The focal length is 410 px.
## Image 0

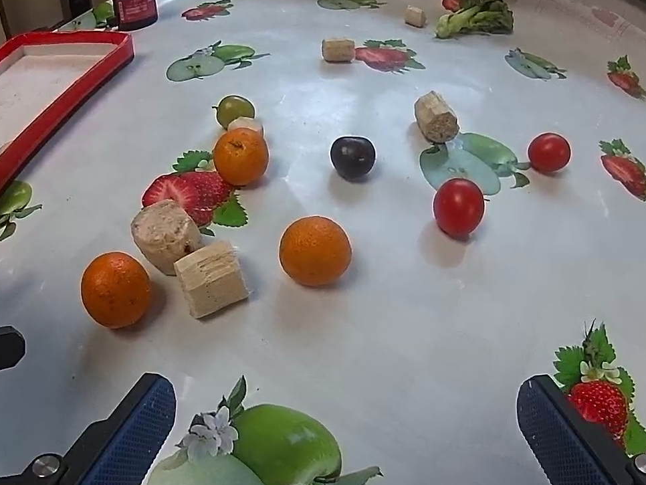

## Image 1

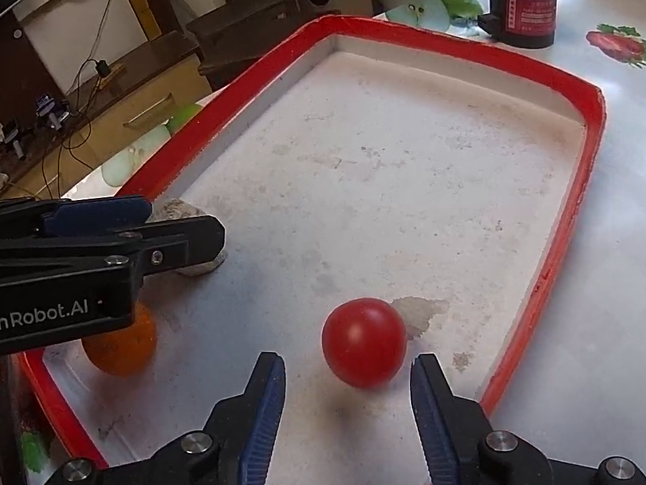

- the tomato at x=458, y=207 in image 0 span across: 3 cm
